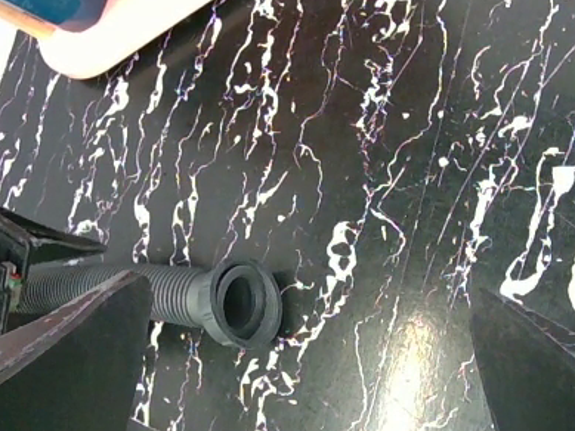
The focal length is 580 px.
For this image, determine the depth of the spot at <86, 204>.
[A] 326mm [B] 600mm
B
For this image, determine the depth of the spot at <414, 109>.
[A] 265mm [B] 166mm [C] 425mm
C
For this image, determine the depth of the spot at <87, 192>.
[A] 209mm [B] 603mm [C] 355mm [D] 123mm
B
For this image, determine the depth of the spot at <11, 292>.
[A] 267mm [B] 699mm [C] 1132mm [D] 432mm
D
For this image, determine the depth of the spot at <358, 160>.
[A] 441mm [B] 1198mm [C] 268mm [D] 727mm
A
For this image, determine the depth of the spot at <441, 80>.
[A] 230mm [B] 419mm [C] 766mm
B
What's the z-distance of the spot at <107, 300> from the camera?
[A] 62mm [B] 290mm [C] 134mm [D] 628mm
C
